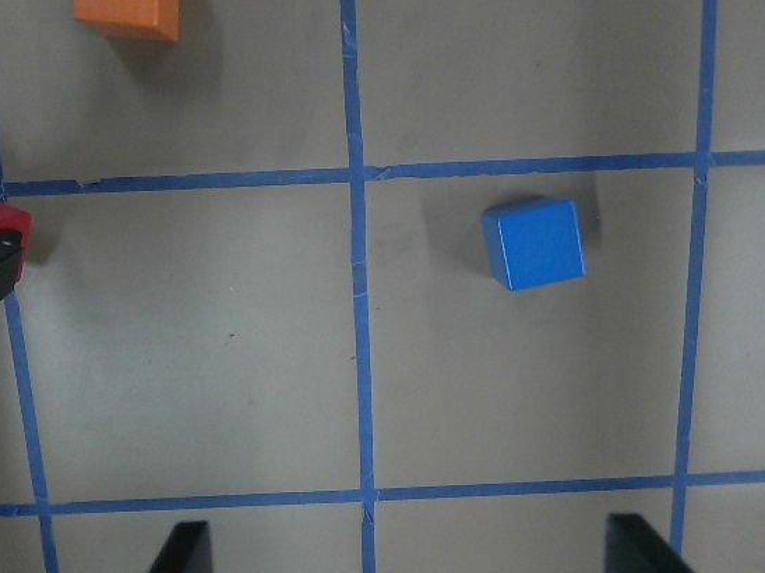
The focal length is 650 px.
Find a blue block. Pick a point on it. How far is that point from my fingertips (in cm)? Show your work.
Where the fingertips would meet: pixel (403, 531), depth ≈ 16.0 cm
Blue block: pixel (535, 248), depth ≈ 40.7 cm
Forward = object depth − fingertip depth = 40.7 − 16.0 = 24.7 cm
Right of the fingertips ≈ 10.0 cm
Down from the fingertips ≈ -8.9 cm
Total distance = √(forward² + right² + down²) = √(24.7² + 10.0² + (-8.9)²) = 28.1 cm
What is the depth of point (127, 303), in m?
0.461
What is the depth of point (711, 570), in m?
0.510
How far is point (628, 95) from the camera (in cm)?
43.8
